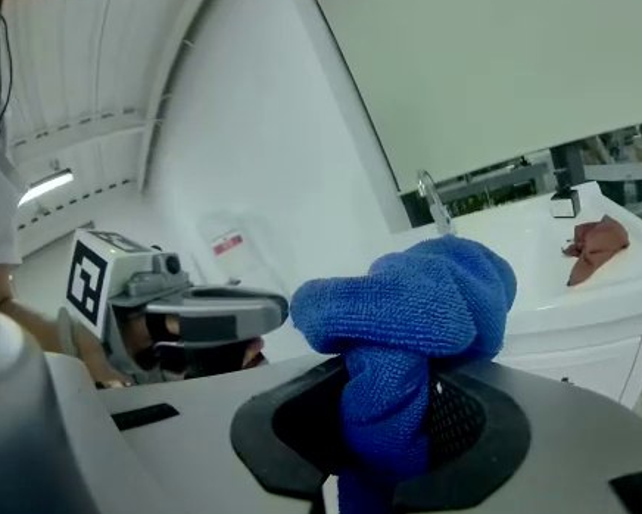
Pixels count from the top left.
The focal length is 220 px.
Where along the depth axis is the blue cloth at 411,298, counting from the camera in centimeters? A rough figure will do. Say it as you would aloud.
seven centimetres

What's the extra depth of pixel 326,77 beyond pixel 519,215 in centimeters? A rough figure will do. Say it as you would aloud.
twenty-five centimetres

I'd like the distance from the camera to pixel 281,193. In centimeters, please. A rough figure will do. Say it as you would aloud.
one hundred fifteen centimetres

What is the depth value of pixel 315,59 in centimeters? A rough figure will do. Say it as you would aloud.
seventy-three centimetres

